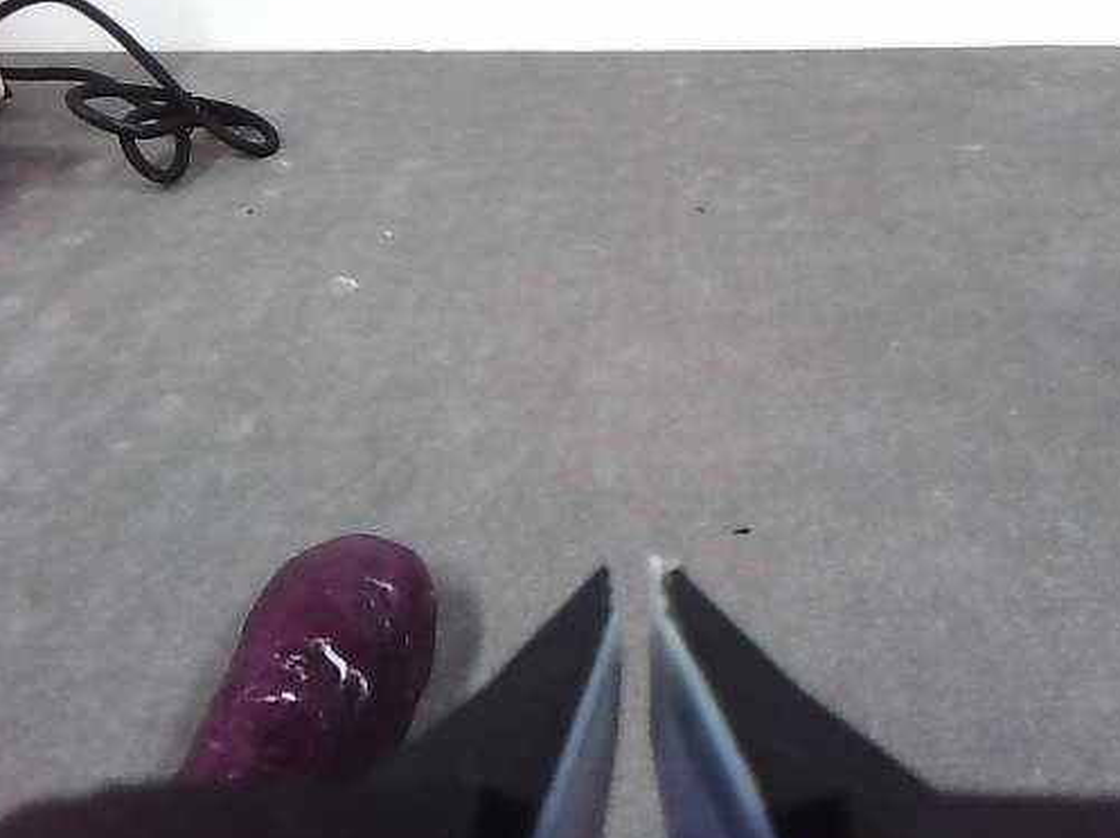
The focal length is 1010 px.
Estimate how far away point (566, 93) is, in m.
0.674
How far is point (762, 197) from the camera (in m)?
0.531
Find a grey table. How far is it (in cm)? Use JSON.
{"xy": [855, 287], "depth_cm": 45.0}
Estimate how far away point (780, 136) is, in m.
0.609
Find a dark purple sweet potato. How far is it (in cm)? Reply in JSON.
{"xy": [318, 654], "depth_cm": 22.1}
